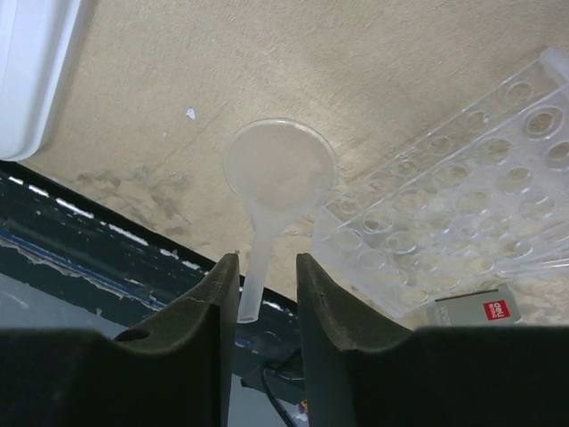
By my estimate, the spot at column 24, row 173 is 9.5in from the camera.
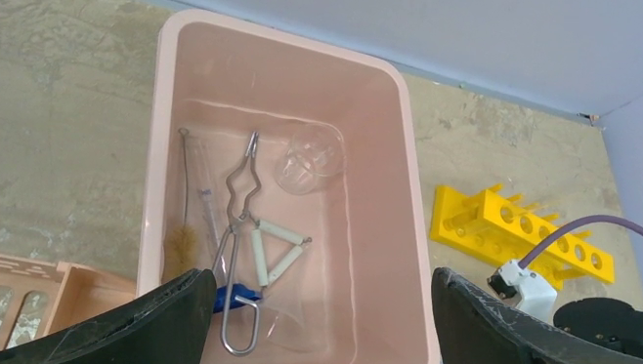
By my estimate, the spot at column 332, row 84 is 15.9in from the camera.
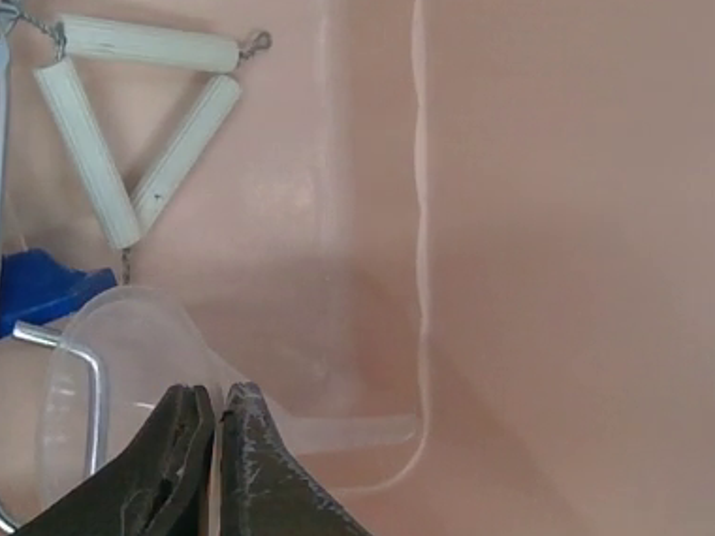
By my estimate, the spot at column 495, row 388 is 8.8in from the camera.
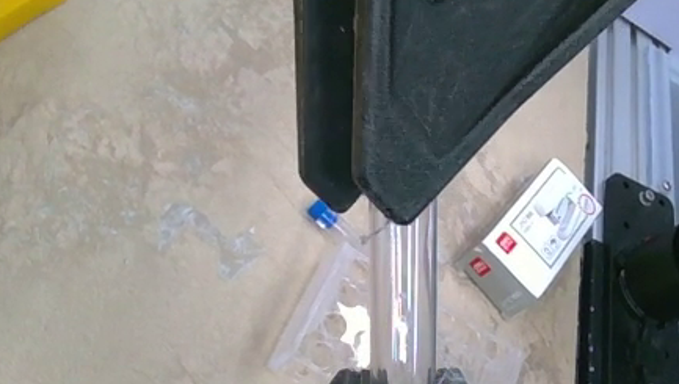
By my estimate, the spot at column 591, row 24 is 4.5in from the camera.
